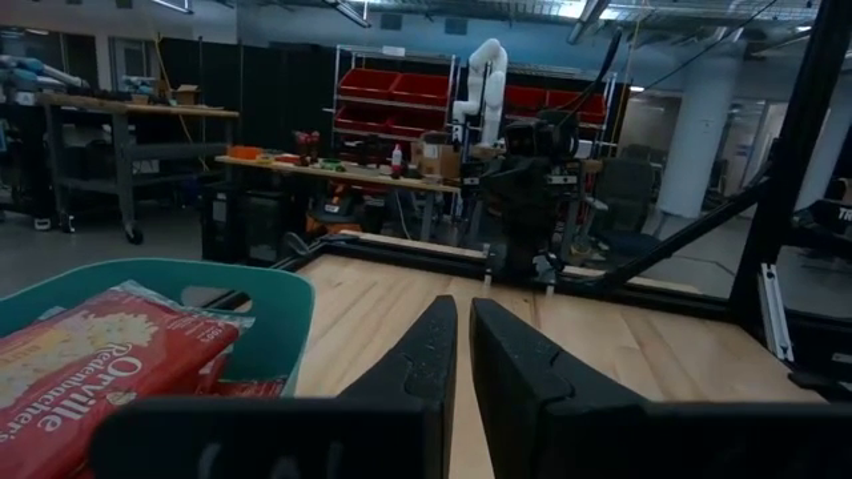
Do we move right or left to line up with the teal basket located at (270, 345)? left
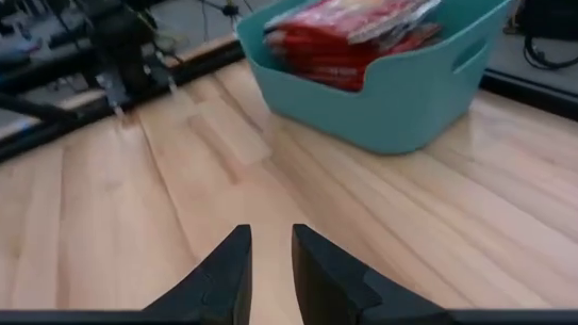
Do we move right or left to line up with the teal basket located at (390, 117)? right
